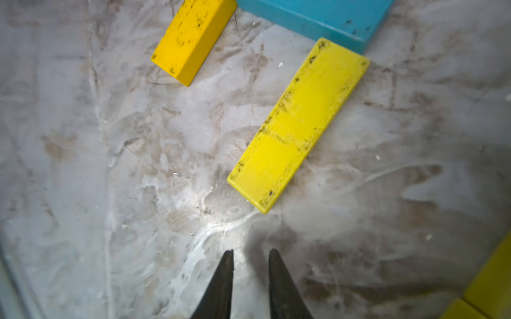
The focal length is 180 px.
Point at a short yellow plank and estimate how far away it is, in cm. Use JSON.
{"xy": [329, 74], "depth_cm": 9.2}
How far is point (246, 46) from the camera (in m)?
0.124
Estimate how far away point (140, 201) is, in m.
0.136
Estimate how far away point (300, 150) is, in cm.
9.2
